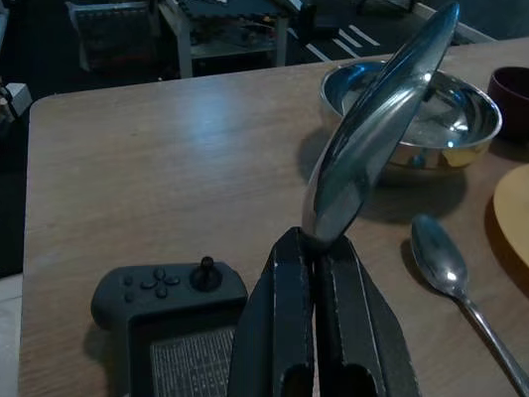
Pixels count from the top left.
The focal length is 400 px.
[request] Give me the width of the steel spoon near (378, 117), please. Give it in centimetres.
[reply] Maybe 1.2 cm.
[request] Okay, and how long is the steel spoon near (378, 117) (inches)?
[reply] Roughly 2.4 in at its longest.
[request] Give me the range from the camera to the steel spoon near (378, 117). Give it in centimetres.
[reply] 8.0 cm or so.
